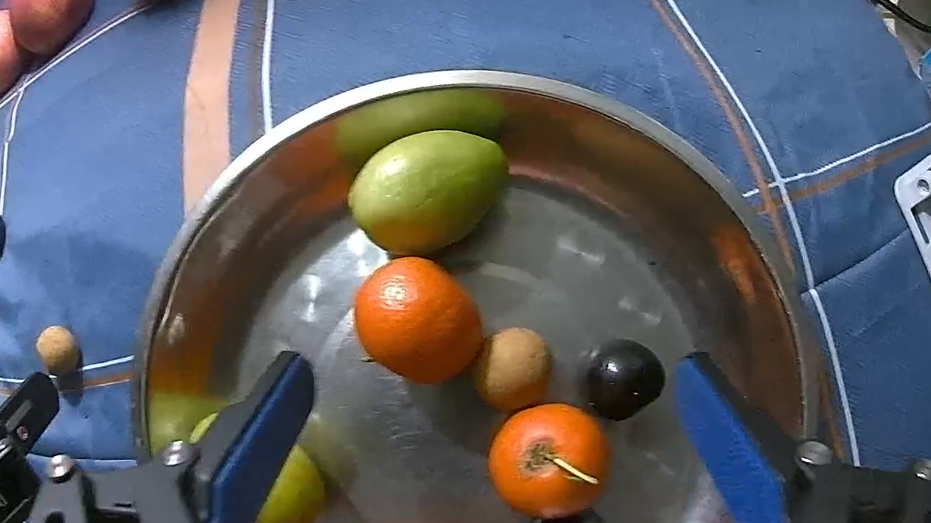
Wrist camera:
Question: Name the smaller of the two real objects: the brown round fruit at (x=511, y=371) or the green fruit at (x=427, y=188).
Answer: brown round fruit

Question: Imagine someone sliding the green fruit at (x=427, y=188) over to the steel bowl at (x=615, y=232). Right or left, in the image?
Answer: right

Question: With respect to the steel bowl at (x=615, y=232), what is the relative position of the brown round fruit at (x=511, y=371) along the camera's left/right, up/down and forward/back axes? [inches] Count right and down and forward as positive.
Answer: (-1.6, 1.6, -1.3)

Question: Which vertical direction in the image is the green fruit at (x=427, y=188) from the brown round fruit at (x=511, y=371)? Answer up or down.
Answer: up

